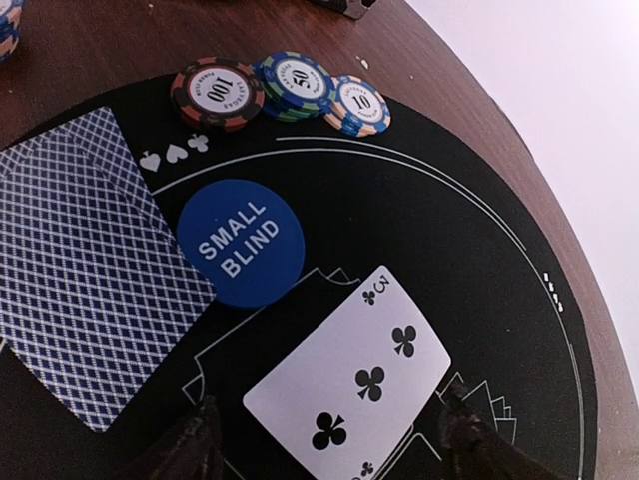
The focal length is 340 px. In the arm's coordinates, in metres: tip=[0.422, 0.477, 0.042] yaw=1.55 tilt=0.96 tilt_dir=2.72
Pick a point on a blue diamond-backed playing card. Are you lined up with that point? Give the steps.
Blue diamond-backed playing card: at (101, 294)
Where the gripper would land if lowered straight down: (302, 414)
Gap right in the image ≈ -0.071 m
Gap up in the image ≈ 0.033 m
Image right, in the arm's axes = (cos(yaw), sin(yaw)) = (cos(1.55), sin(1.55)) = (0.021, 1.000)
Image up, in the arm's axes = (-sin(yaw), cos(yaw)) = (-1.000, 0.021)
Move = gap right * image right + gap up * image up = -0.071 * (0.021, 1.000) + 0.033 * (-1.000, 0.021) = (-0.034, -0.070) m
New position = tip + move = (0.422, 0.477) + (-0.034, -0.070) = (0.388, 0.407) m
Length of the move = sqrt((-0.034)^2 + (-0.070)^2) = 0.078 m
Lined up (within 0.02 m)? 0.078 >= 0.02, so no
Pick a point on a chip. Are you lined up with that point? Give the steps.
Chip: at (216, 92)
Where the gripper would land if lowered straight down: (302, 414)
Gap right in the image ≈ -0.048 m
Gap up in the image ≈ 0.120 m
Image right, in the arm's axes = (cos(yaw), sin(yaw)) = (cos(1.55), sin(1.55)) = (0.021, 1.000)
Image up, in the arm's axes = (-sin(yaw), cos(yaw)) = (-1.000, 0.021)
Move = gap right * image right + gap up * image up = -0.048 * (0.021, 1.000) + 0.120 * (-1.000, 0.021) = (-0.121, -0.045) m
New position = tip + move = (0.422, 0.477) + (-0.121, -0.045) = (0.301, 0.432) m
Length of the move = sqrt((-0.121)^2 + (-0.045)^2) = 0.129 m
Lined up (within 0.02 m)? 0.129 >= 0.02, so no
